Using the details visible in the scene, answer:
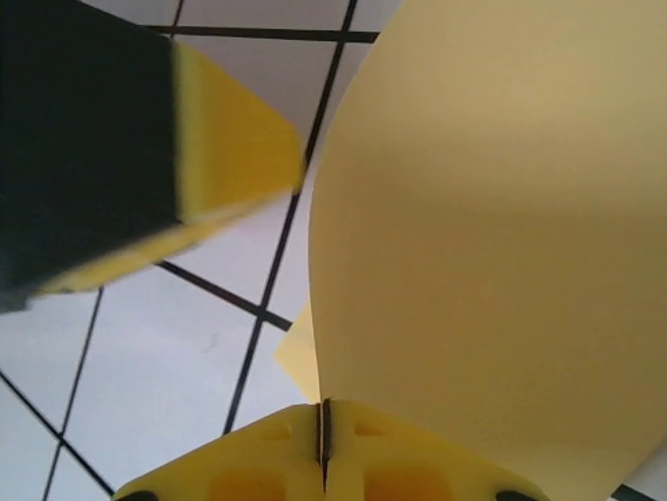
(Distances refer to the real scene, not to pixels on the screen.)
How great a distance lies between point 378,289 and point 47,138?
3.88 inches

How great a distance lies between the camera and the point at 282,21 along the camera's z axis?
20.3cm

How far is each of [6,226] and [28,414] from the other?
0.229 metres

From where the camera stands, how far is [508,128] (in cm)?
14.6

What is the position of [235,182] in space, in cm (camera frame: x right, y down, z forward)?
(-2.0, -1.4, 11.0)

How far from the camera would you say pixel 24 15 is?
0.094m

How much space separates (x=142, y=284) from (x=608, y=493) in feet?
0.608

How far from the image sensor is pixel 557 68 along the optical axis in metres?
0.141

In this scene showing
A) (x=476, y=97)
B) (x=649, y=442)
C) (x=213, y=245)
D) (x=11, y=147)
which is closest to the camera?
(x=11, y=147)

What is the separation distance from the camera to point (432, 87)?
0.528ft

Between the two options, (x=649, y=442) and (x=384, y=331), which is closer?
(x=649, y=442)

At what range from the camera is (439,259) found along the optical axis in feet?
0.500

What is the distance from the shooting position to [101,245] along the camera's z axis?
0.096 meters

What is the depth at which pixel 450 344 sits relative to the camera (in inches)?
5.82

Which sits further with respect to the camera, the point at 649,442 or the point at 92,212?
the point at 649,442

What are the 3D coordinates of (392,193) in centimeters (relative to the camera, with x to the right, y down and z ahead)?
(1.8, -1.7, 16.4)

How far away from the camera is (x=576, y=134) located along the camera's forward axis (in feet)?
0.446

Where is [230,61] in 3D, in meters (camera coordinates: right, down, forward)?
(-0.042, -0.077, 0.217)

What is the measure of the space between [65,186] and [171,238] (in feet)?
0.071

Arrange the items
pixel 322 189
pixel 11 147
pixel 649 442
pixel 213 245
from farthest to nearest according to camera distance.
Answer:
pixel 213 245 > pixel 322 189 > pixel 649 442 > pixel 11 147

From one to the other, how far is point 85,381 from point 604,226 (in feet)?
0.742

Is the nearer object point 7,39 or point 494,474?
point 494,474
